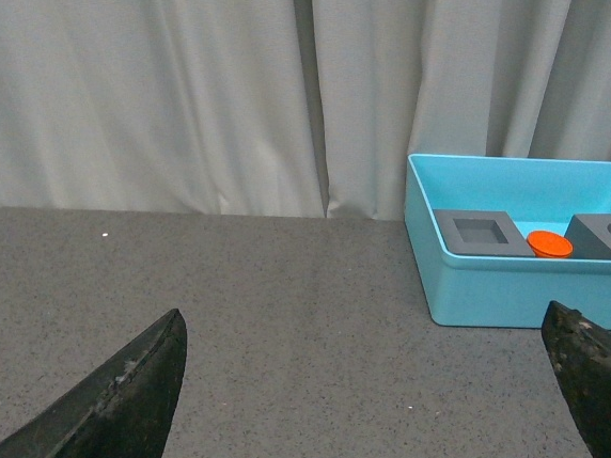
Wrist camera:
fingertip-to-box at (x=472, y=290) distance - 36 centimetres.
